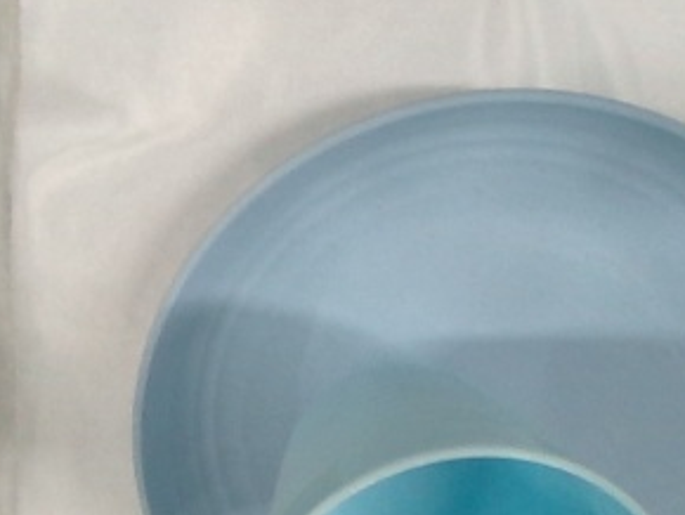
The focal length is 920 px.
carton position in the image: Not found
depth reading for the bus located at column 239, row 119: Not in frame
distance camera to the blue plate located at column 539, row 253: 10.0 inches
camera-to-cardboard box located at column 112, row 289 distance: Not visible
